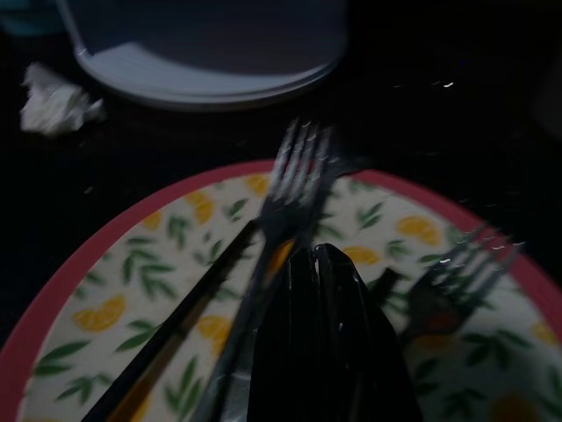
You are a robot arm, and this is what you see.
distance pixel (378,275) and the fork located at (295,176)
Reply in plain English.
The segment joining pixel (378,275) and the fork located at (295,176) has a length of 0.07 m.

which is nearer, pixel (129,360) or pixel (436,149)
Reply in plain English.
Of pixel (129,360) and pixel (436,149), the shallower in depth is pixel (129,360).

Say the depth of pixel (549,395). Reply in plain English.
The depth of pixel (549,395) is 0.12 m.

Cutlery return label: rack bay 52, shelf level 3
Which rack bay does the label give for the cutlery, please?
The label gives rack bay 52 for the cutlery.

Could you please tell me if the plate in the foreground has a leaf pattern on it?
Yes, the plate in the foreground is decorated with leaves.

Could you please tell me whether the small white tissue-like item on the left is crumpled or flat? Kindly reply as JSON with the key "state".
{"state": "crumpled"}

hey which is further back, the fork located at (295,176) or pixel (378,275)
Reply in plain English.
Of the pair the fork located at (295,176) and pixel (378,275), the one farther out is the fork located at (295,176).

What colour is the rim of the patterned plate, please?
Pinkish red

